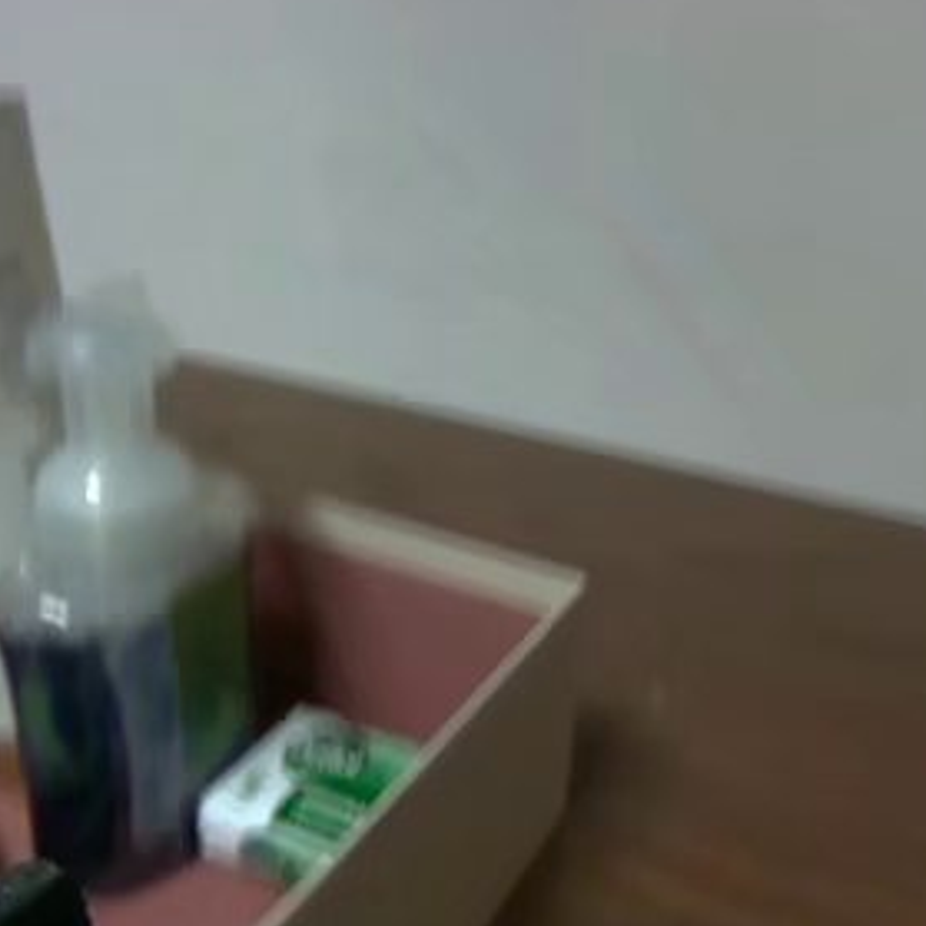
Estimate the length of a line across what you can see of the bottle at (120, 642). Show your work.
Physical size ≈ 16.8 cm
Opposite edges: (114, 293), (125, 881)
Apparent size = √((125 − 114)² + (881 − 293)²) = 588 px
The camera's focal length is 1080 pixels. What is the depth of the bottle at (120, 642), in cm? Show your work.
Depth = focal length × physical size ÷ apparent size = 1080 × 16.8 ÷ 588 = 30.9 cm
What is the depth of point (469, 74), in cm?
59.2
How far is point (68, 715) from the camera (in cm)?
28.8
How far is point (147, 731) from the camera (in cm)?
30.1
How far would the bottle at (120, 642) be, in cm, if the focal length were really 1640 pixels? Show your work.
Depth = focal length × physical size ÷ apparent size = 1640 × 16.8 ÷ 588 = 46.9 cm
